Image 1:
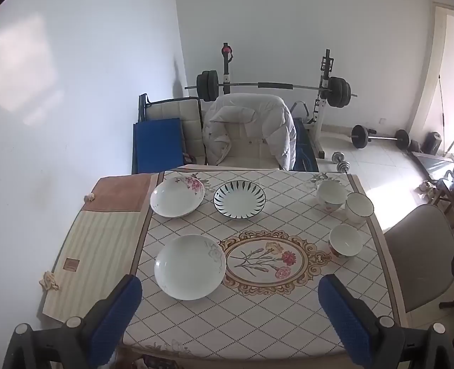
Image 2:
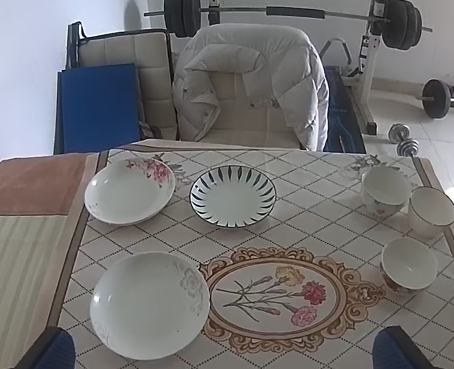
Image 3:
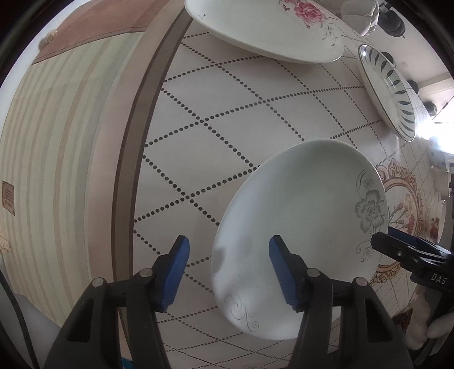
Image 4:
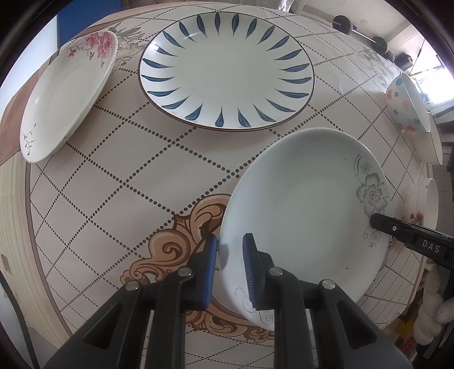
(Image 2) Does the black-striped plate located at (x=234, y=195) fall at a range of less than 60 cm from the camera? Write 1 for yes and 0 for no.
0
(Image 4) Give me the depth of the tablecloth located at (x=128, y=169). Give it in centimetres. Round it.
15 cm from the camera.
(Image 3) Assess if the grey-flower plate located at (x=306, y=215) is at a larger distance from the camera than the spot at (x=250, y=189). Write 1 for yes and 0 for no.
1
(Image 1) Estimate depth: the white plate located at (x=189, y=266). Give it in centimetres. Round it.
About 60 cm from the camera.
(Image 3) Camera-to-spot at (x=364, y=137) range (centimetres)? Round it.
Estimated at 16 cm.
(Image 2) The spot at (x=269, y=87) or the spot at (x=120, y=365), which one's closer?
The closer one is the spot at (x=120, y=365).
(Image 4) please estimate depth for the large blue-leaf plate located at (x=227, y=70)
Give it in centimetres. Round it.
Somewhere near 16 cm.
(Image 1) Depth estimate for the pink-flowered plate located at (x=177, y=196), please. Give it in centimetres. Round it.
81 cm from the camera.
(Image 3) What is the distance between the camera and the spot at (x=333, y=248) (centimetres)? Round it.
Roughly 16 cm from the viewpoint.
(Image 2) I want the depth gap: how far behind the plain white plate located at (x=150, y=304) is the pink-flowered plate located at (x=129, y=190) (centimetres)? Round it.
Roughly 21 cm.
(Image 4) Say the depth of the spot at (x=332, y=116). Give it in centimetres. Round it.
17 cm, roughly.
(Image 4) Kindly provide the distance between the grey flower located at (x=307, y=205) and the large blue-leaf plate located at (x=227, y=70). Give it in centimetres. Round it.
They're about 16 cm apart.
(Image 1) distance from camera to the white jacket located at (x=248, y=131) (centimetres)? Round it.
Estimated at 133 cm.
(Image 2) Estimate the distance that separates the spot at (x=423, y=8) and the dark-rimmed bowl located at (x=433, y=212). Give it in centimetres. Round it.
218 cm
